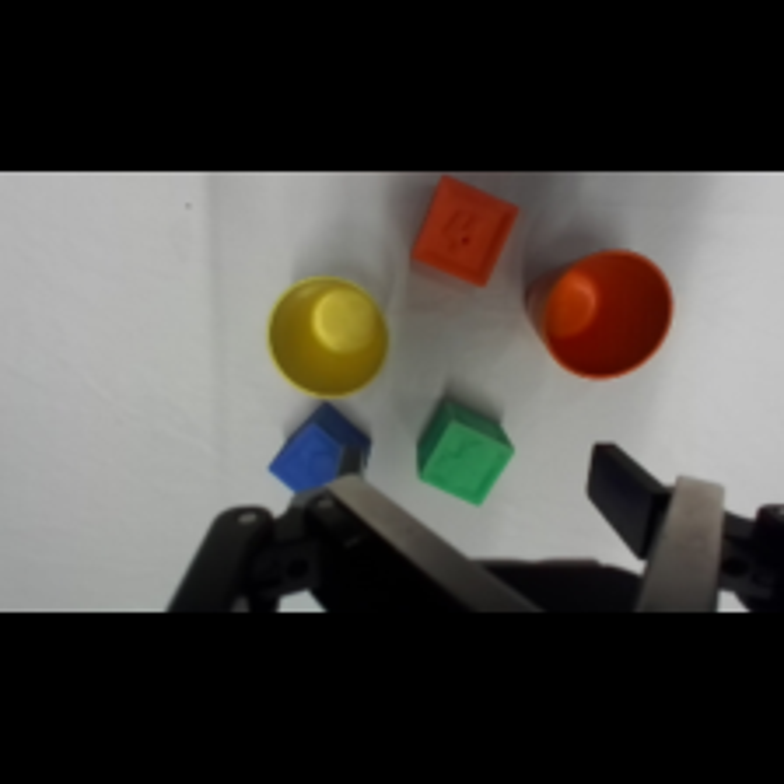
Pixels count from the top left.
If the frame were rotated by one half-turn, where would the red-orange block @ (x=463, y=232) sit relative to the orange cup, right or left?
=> Right
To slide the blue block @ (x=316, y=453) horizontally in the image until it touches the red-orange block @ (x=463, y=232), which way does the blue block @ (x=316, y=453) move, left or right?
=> Right
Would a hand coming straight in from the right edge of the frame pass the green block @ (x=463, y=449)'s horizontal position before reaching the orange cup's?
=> No
